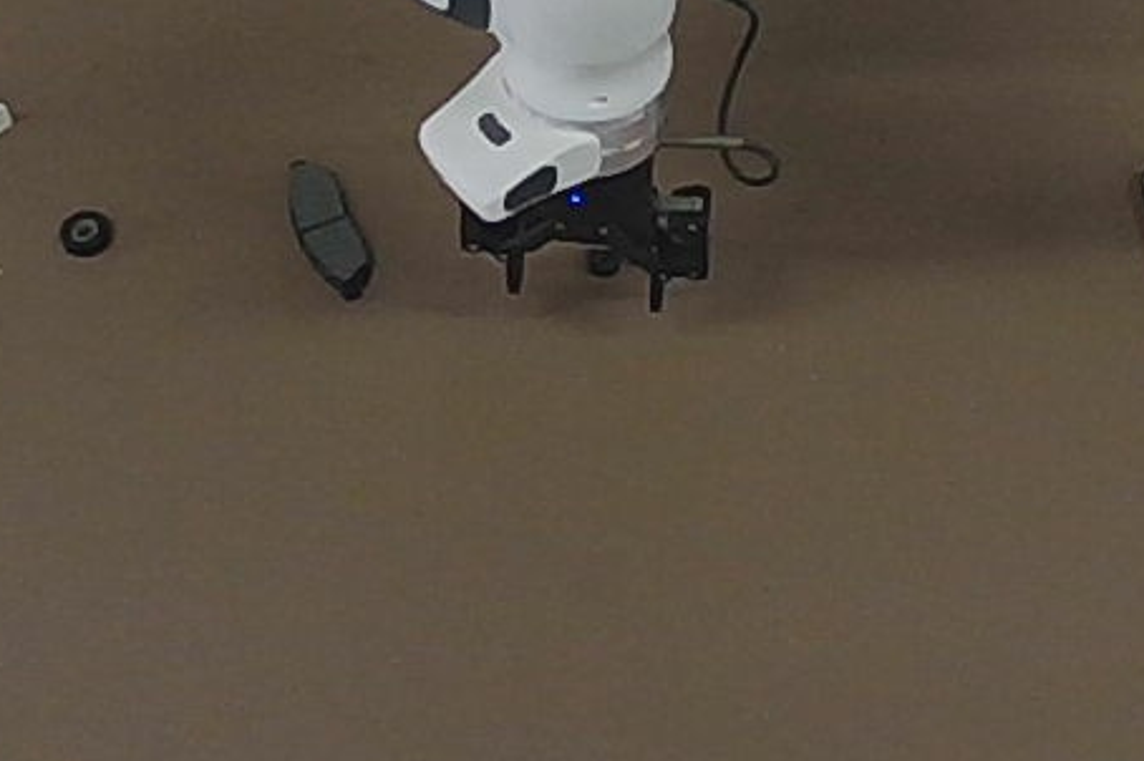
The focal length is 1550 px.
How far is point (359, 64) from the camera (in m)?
1.123
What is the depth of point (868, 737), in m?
0.847
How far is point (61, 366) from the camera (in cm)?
97.1
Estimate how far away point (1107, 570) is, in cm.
90.7
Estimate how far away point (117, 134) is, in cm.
107.6
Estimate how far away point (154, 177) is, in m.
1.057
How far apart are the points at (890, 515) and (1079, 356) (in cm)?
17.3
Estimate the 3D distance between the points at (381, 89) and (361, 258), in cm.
14.6
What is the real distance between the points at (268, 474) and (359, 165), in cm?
23.3
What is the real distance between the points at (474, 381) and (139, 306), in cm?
22.4
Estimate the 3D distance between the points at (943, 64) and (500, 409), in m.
0.425
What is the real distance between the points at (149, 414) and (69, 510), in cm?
7.3
